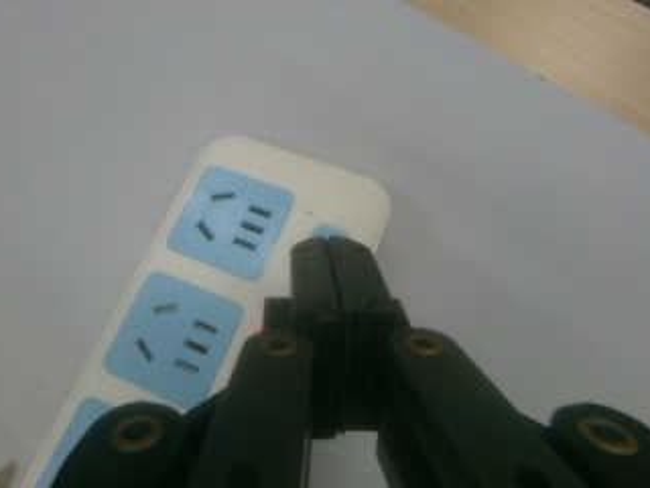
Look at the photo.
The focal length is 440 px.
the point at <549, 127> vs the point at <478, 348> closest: The point at <478, 348>.
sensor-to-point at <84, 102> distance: 193 millimetres.
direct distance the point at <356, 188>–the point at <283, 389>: 101 millimetres.
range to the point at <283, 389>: 63 millimetres.
